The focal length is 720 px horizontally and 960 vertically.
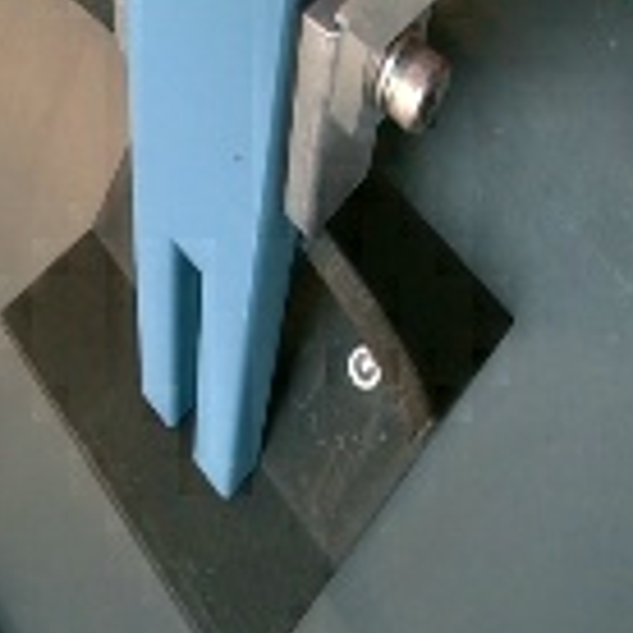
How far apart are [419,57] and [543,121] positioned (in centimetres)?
9.4

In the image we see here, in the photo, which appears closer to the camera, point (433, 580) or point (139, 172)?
point (139, 172)

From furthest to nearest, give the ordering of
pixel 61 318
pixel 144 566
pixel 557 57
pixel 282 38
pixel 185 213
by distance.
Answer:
pixel 144 566, pixel 61 318, pixel 557 57, pixel 185 213, pixel 282 38

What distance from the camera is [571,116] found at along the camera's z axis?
188 millimetres

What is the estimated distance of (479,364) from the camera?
0.167 m

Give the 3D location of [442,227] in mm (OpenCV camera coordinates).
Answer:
(34, -19, 205)

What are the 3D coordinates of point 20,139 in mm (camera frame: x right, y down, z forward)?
(-116, -52, 266)

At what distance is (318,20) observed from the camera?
0.354ft

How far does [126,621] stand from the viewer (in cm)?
27.3

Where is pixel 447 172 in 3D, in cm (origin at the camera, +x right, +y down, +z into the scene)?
(3.5, -3.0, 20.2)

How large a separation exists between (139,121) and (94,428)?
0.099 meters

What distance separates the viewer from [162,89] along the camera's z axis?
0.140m

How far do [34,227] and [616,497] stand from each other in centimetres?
20.7

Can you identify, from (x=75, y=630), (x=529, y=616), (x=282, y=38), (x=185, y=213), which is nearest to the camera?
(x=282, y=38)

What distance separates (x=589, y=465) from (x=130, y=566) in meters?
0.162

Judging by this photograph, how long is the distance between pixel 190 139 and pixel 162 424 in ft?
0.344

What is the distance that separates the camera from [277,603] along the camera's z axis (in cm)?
21.8

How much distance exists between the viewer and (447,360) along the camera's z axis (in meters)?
0.157

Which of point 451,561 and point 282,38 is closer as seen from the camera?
point 282,38

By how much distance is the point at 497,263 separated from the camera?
200mm

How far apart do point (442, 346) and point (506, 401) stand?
2.00 inches

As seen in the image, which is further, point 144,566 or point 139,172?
point 144,566

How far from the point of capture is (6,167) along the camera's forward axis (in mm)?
271
